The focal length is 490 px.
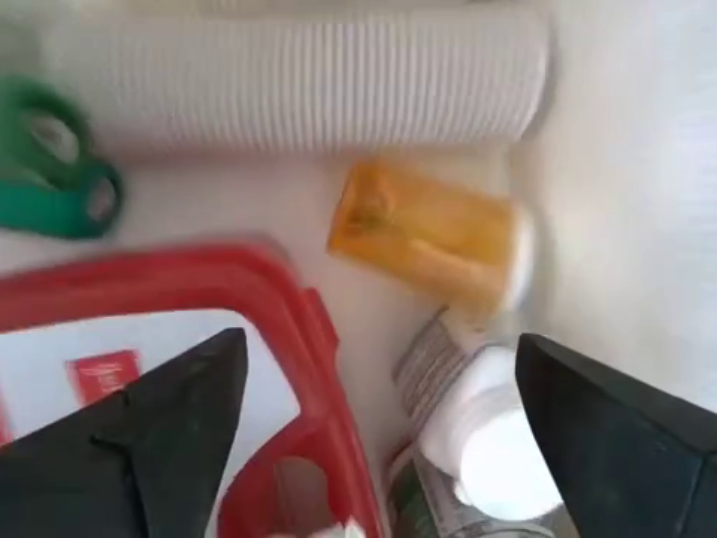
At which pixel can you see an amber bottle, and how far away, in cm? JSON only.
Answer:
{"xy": [424, 232], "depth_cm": 17.6}

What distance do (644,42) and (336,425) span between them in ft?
0.42

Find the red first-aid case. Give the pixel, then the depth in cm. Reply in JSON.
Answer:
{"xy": [187, 292], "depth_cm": 12.4}

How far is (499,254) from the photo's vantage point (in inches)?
6.71

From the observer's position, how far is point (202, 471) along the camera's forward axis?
8.0cm

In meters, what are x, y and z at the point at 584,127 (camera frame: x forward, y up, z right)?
(0.146, 0.042, 0.067)

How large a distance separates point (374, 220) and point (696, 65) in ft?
0.34

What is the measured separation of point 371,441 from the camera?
0.22 metres

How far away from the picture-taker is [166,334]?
0.12 metres

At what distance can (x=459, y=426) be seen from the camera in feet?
0.47

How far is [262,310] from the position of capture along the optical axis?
129 millimetres

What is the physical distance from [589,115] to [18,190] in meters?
0.17

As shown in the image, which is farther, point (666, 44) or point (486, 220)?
point (486, 220)

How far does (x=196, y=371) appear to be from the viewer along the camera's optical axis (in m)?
0.08

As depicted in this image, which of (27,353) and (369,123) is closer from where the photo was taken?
(27,353)

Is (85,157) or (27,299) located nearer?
(27,299)

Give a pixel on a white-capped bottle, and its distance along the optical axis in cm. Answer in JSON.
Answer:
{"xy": [499, 447], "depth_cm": 14.1}

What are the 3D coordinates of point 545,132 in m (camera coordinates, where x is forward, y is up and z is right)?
(0.165, 0.046, 0.063)

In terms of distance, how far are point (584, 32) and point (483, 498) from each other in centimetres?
13.7

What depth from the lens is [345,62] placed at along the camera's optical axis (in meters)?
0.15
